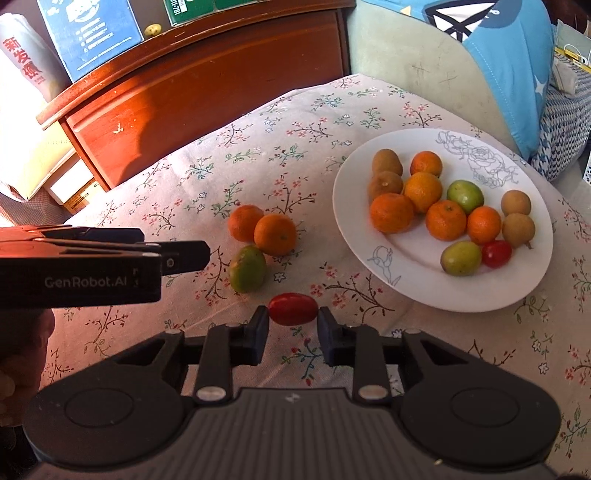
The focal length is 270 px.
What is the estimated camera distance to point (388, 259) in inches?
7.19

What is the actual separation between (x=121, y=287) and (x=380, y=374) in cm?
9.5

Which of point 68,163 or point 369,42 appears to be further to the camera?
point 68,163

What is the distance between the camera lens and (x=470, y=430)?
3.8 cm

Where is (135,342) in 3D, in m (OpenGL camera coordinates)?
(-0.128, -0.077, -0.190)

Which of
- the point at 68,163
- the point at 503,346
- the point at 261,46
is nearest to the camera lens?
the point at 503,346

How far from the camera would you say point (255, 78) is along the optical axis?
34.8 cm

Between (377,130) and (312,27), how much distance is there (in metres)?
0.209

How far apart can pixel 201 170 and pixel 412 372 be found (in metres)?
0.311

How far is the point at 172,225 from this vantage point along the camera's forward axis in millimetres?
264

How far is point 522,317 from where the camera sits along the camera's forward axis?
0.467ft

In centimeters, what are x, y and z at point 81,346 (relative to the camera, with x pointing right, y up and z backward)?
(-20.0, -9.4, -19.3)

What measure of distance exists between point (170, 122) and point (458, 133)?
1.211 feet

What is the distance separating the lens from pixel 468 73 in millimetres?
222

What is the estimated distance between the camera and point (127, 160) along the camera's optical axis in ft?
1.104

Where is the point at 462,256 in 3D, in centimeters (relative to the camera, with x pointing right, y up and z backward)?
(11.3, -0.6, -15.7)

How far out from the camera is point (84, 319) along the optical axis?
8.32 inches

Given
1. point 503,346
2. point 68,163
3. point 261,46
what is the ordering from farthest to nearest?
point 68,163 > point 261,46 > point 503,346

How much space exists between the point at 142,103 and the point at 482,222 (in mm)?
404

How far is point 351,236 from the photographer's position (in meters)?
0.197

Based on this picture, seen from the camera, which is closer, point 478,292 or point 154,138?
point 478,292

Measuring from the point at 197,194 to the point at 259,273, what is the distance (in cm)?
14.3

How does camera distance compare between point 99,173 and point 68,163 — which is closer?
point 99,173
